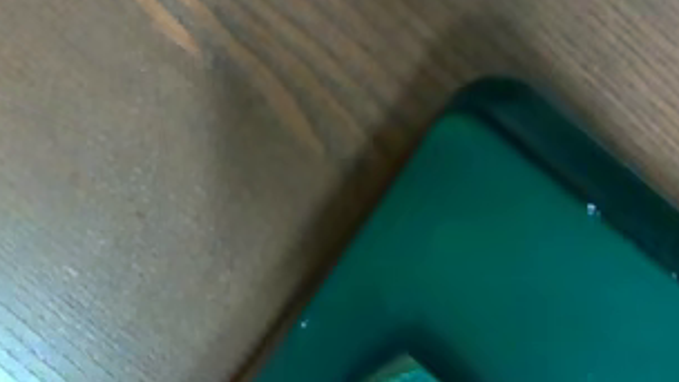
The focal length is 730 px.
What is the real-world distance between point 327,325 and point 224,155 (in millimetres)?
80

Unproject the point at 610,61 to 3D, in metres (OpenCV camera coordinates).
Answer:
(0.117, -0.056, 0.337)

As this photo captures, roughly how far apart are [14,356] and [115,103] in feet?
0.344

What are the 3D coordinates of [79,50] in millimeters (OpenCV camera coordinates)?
(-103, -56, 275)

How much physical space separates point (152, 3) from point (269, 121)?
0.066 meters

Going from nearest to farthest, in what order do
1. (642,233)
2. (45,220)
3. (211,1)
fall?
(45,220)
(211,1)
(642,233)

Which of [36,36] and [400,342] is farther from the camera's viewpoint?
[400,342]

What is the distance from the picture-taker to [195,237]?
0.283 metres

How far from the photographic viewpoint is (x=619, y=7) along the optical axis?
1.117 feet

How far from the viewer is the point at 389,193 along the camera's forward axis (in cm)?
30.3

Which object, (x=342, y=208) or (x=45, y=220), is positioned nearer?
(x=45, y=220)

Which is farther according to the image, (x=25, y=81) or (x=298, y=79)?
(x=298, y=79)

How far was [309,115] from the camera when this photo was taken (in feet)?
0.981

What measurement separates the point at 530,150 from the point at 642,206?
0.169 ft

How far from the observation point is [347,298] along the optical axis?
296mm

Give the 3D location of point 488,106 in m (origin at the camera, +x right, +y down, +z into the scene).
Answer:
(0.060, -0.035, 0.312)

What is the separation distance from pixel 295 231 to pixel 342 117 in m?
0.051

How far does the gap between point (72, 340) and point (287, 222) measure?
96 mm

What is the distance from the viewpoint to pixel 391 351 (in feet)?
0.983

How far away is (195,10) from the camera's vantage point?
289 mm

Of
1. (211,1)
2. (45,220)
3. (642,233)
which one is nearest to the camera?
(45,220)

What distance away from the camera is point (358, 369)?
295 millimetres

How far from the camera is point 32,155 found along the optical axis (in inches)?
10.54
